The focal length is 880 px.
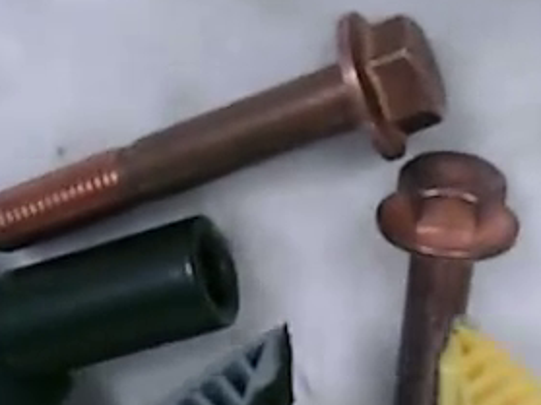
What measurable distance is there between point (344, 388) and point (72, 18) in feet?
0.238

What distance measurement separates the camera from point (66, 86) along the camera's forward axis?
132 mm

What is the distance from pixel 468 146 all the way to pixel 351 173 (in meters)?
0.018

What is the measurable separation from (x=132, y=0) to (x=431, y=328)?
0.063 metres

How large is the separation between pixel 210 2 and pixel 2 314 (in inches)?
2.14

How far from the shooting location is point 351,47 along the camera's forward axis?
0.111 meters

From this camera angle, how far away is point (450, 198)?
116 mm

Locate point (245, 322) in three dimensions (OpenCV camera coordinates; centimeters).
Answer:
(-0.4, 2.0, 14.4)

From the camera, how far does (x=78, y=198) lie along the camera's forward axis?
0.129 m

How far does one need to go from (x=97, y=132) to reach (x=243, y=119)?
0.090 feet

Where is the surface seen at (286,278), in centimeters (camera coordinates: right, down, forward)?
(0.2, 1.2, 14.0)

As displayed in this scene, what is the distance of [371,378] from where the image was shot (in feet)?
0.477

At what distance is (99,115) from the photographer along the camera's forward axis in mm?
133

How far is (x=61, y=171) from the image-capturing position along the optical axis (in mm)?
131

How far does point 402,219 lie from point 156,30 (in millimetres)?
44

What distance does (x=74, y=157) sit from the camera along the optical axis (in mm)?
136

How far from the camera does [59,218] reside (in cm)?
13.1

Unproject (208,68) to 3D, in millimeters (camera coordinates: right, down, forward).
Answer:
(-9, -19, 128)
